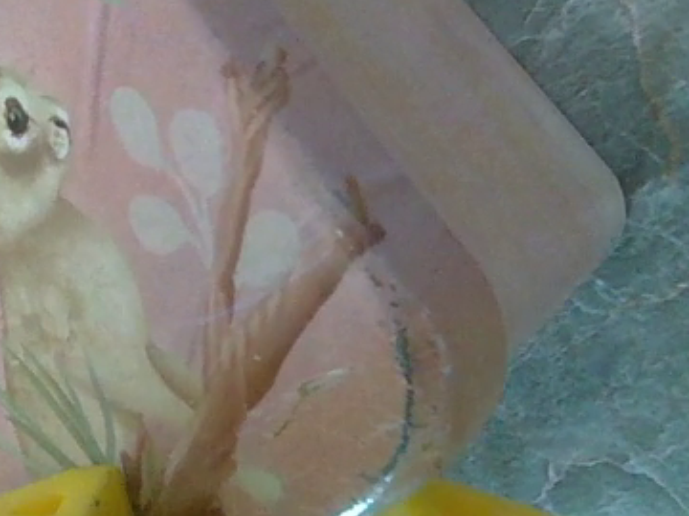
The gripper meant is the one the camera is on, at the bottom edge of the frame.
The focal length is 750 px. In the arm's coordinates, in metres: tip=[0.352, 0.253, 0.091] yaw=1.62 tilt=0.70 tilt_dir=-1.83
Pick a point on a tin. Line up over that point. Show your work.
Tin: at (110, 153)
Going straight down, the gripper lands at: (253, 504)
Error right in the image ≈ -0.011 m
Error up in the image ≈ 0.045 m
Image right, in the arm's axes = (cos(yaw), sin(yaw)) = (cos(1.62), sin(1.62)) = (-0.049, 0.999)
Image up, in the arm's axes = (-sin(yaw), cos(yaw)) = (-0.999, -0.049)
Move = error right × image right + error up × image up = -0.011 × (-0.049, 0.999) + 0.045 × (-0.999, -0.049) = (-0.044, -0.013) m
Target = tip + move = (0.352, 0.253) + (-0.044, -0.013) = (0.308, 0.240) m
Distance to move = √((-0.044)² + (-0.013)²) = 0.046 m
Lined up before the move (within 0.02 m)? 0.046 ≥ 0.02, so no
